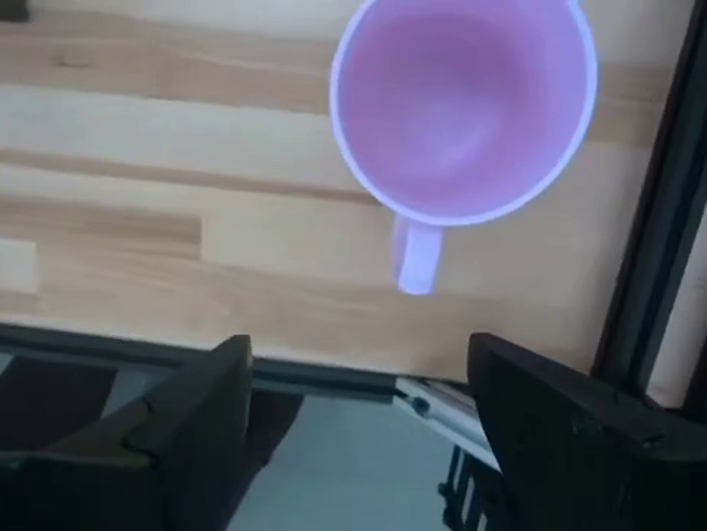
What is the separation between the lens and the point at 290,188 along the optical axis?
25.8cm

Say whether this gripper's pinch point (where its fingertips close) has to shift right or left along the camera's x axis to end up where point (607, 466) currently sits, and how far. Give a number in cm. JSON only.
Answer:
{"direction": "right", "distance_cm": 3.3}

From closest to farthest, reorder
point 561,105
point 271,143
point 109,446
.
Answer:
point 109,446 < point 561,105 < point 271,143

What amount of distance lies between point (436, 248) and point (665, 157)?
0.465ft

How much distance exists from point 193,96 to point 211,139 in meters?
0.023

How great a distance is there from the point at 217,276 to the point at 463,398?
0.518 feet

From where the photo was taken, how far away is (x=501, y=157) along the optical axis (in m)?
0.226

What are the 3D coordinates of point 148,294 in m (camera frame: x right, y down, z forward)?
(-0.122, 0.017, 0.275)

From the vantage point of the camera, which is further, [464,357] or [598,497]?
[464,357]

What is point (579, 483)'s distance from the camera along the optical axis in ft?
0.239

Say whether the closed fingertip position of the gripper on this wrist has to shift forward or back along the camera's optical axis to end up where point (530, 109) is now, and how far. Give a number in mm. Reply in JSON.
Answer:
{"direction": "forward", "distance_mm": 101}

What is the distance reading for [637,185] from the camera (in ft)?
0.848

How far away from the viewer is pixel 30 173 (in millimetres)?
255

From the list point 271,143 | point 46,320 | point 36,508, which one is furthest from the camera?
point 46,320

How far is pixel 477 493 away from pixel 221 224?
209mm

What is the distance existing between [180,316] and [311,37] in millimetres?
171

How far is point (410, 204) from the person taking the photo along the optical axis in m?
0.179

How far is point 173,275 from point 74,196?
2.78 inches

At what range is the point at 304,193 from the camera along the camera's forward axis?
259mm

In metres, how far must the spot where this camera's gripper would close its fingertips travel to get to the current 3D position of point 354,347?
0.177

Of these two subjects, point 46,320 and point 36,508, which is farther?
point 46,320

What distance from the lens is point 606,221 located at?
0.865ft

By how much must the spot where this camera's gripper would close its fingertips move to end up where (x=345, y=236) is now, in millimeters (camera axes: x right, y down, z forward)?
(-6, -35, 156)

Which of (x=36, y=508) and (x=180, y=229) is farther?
(x=180, y=229)

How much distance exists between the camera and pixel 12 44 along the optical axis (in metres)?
0.237

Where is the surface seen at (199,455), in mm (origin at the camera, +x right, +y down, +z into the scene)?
(-24, 30, 73)

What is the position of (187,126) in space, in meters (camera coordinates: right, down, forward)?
(-0.089, -0.074, 0.249)
